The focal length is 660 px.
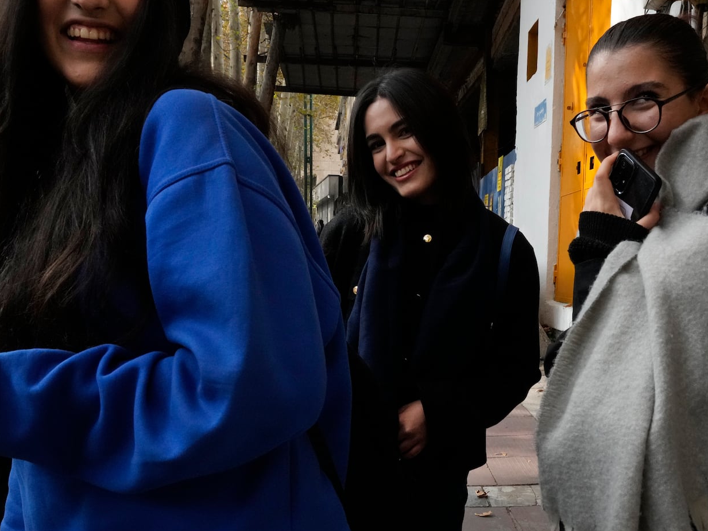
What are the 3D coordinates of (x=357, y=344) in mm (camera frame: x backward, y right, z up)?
(-1976, 11, -235)

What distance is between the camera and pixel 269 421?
2.54 feet

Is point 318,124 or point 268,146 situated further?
point 318,124

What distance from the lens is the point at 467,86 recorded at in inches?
557

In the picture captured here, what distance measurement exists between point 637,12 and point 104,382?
5193mm

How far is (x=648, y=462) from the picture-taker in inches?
43.9

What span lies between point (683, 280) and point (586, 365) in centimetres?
24

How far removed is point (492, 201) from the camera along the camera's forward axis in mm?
11348

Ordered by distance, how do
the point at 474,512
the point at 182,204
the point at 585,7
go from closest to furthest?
the point at 182,204 < the point at 474,512 < the point at 585,7

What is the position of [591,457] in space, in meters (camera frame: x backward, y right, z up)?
(-1.19, 0.43, -0.35)

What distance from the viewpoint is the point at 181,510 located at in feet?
2.71

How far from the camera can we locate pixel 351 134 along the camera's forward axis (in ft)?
7.37

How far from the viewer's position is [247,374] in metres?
0.75

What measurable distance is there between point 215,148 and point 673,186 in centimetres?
100

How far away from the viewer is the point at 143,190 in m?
0.94

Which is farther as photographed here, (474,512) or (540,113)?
(540,113)

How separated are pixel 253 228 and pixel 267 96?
403 inches

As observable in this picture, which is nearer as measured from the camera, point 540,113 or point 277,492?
point 277,492

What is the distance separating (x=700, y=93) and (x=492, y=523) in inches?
102

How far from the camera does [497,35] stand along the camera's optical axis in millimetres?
10982

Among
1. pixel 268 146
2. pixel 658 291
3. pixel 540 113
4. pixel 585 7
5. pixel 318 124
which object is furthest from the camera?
pixel 318 124

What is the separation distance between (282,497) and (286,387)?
173 mm

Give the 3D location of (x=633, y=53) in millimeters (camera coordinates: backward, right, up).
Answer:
(-1508, 651, 494)
